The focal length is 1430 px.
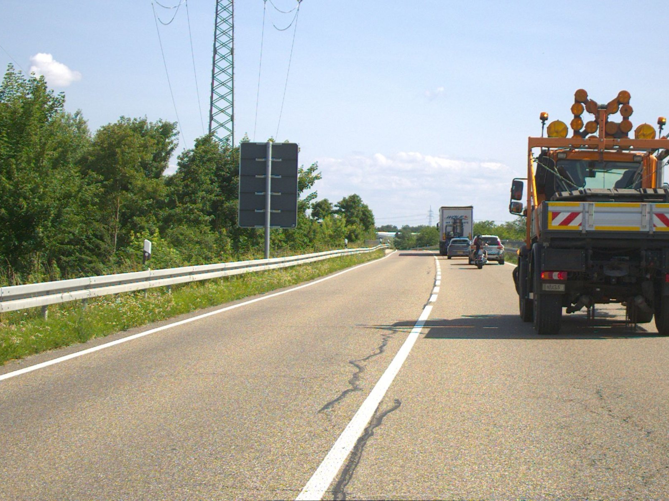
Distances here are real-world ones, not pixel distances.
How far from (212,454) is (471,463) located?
1.77m

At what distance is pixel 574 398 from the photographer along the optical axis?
1327cm

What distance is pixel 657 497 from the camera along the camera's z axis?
8327 millimetres

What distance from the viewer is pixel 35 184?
3869cm

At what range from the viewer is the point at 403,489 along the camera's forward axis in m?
8.57

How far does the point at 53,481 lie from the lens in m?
8.73

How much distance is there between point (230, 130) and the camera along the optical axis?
212 feet

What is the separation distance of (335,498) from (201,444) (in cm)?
220

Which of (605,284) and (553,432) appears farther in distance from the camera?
(605,284)

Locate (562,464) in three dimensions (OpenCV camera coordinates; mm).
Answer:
(1501, 1402, 9420)

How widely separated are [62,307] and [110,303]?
225 cm

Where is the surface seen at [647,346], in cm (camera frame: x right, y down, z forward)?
(420, 128, 1919)

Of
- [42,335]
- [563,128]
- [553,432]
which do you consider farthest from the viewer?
[563,128]

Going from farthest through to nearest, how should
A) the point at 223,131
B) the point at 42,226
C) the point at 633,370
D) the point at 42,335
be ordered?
the point at 223,131
the point at 42,226
the point at 42,335
the point at 633,370

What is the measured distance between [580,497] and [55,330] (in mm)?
10613

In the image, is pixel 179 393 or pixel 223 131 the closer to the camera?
pixel 179 393

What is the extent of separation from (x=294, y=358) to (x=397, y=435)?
6238 millimetres

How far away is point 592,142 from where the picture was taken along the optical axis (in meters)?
22.6

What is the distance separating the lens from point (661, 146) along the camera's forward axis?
22.5 metres

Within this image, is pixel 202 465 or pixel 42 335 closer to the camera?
pixel 202 465

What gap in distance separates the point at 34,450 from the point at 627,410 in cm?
519

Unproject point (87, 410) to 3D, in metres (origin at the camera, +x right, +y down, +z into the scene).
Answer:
(-2.07, 1.34, 12.07)

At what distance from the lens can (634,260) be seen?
20815 millimetres
